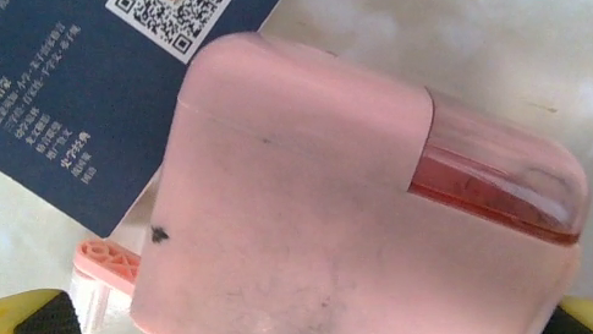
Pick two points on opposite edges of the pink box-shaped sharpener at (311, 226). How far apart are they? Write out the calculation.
Physical span ≈ 7.4 cm
Edge pixels: (163, 169), (549, 318)
Span in pixels = √((549 − 163)² + (318 − 169)²) = 414 px
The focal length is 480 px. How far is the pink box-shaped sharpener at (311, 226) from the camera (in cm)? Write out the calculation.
Distance = focal length × physical span ÷ span in pixels = 480 × 7.4 ÷ 414 = 8.6 cm
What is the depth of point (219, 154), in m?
0.08
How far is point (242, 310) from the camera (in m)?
0.09
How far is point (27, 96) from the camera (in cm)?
12.3
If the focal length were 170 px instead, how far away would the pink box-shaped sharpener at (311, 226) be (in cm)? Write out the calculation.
Distance = focal length × physical span ÷ span in pixels = 170 × 7.4 ÷ 414 = 3.0 cm
